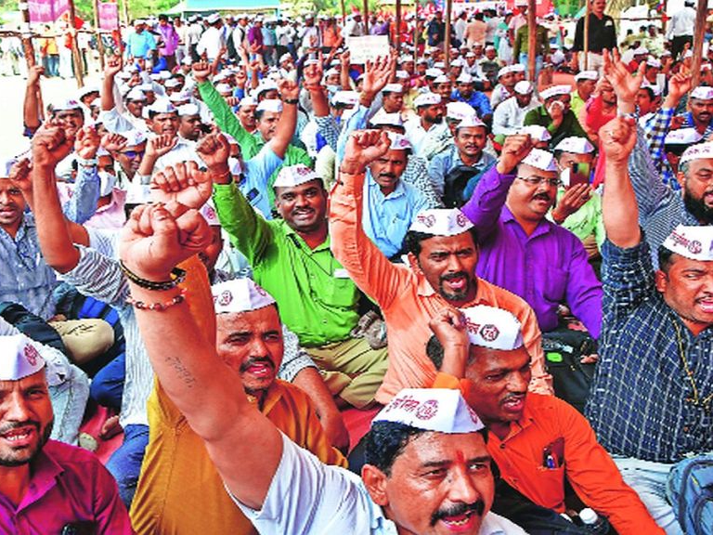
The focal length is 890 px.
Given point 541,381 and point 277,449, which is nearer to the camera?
point 277,449

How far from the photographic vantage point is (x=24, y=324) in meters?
3.94

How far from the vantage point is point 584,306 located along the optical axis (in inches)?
162

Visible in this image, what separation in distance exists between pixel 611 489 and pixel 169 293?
1.63 metres

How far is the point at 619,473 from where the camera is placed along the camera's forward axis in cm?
271

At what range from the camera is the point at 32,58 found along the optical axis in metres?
8.27

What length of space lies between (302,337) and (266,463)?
7.92 feet

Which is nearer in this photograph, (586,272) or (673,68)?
(586,272)

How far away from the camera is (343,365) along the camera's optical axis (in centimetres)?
418

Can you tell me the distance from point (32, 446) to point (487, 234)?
2.46m

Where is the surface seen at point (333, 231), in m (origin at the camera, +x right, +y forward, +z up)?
(-0.08, 3.27, 0.13)

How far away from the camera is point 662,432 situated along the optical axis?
2.83m

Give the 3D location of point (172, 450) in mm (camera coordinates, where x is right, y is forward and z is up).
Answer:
(-453, 2171, -451)

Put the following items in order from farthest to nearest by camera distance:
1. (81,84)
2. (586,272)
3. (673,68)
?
1. (673,68)
2. (81,84)
3. (586,272)

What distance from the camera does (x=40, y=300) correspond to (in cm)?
439

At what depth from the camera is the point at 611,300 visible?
9.60 feet

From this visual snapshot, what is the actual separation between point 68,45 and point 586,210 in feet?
23.3

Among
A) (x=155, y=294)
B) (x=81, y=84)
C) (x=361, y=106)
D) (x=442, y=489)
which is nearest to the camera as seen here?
(x=155, y=294)

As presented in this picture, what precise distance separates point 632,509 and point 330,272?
184 centimetres

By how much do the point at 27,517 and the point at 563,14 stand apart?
25.5m

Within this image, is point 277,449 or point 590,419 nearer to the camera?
point 277,449

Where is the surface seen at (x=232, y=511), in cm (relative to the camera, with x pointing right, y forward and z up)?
(-31, 225, -62)

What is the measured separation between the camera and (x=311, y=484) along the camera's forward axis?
189cm
